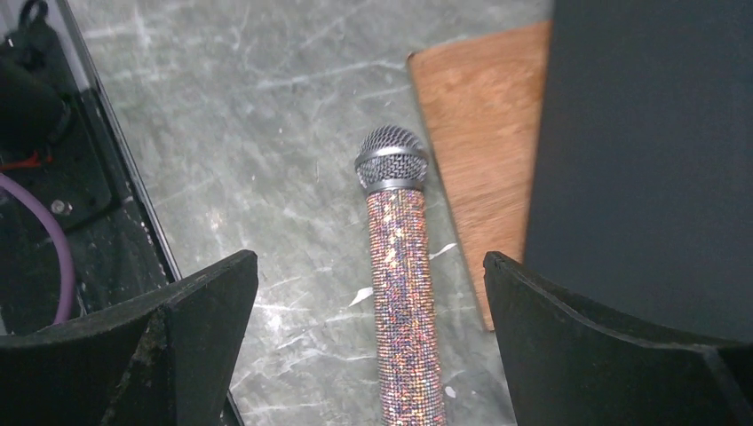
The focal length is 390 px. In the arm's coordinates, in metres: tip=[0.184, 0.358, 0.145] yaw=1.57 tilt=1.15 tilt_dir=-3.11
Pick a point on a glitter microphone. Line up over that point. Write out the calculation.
Glitter microphone: at (405, 294)
Where the gripper would land: (385, 283)
Gap right in the picture ≈ 0.013 m
Gap up in the picture ≈ -0.007 m
Picture right, in the arm's axes = (cos(yaw), sin(yaw)) = (cos(1.57), sin(1.57)) = (0.001, 1.000)
Picture up, in the arm's axes = (-sin(yaw), cos(yaw)) = (-1.000, 0.001)
Move = gap right · picture right + gap up · picture up = 0.013 · (0.001, 1.000) + (-0.007) · (-1.000, 0.001) = (0.007, 0.013) m
Target = tip + move = (0.184, 0.358) + (0.007, 0.013) = (0.191, 0.371) m
Length of the move = √(0.007² + 0.013²) = 0.015 m
Lined up before moving (within 0.02 m)? 0.015 < 0.02, so yes
